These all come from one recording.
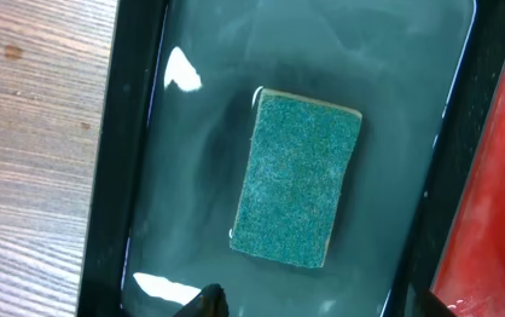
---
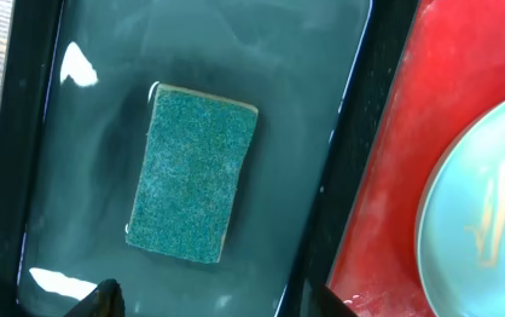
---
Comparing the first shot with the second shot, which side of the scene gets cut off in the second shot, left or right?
left
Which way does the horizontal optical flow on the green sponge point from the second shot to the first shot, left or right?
right
